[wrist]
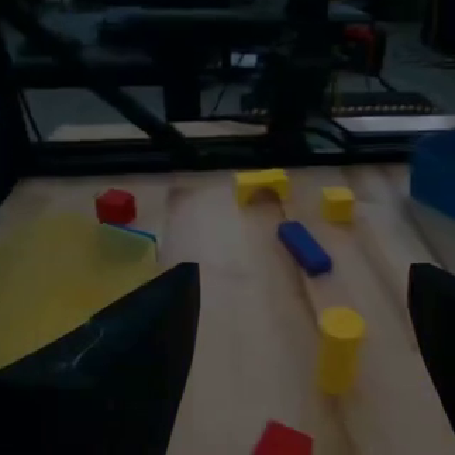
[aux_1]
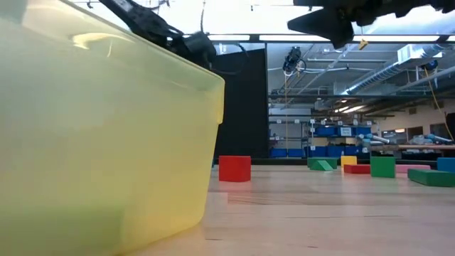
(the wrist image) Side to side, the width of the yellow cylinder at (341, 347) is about 0.027 m.
